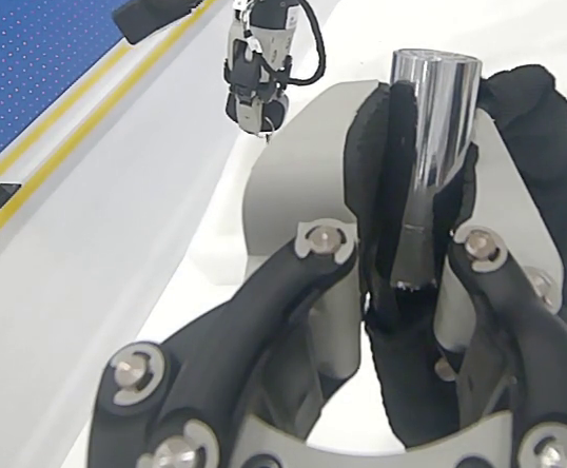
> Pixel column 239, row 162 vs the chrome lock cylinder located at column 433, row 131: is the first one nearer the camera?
No
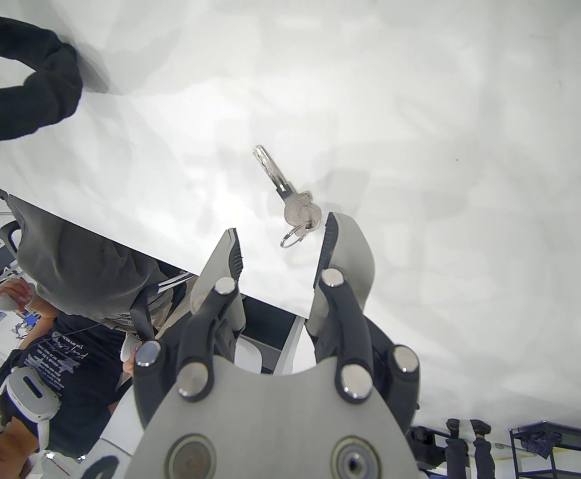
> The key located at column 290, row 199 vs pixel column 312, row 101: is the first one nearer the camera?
No
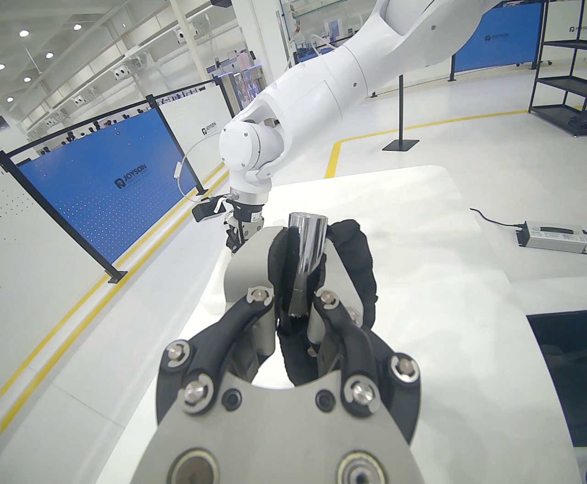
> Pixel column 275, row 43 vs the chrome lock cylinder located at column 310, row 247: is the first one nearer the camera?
No
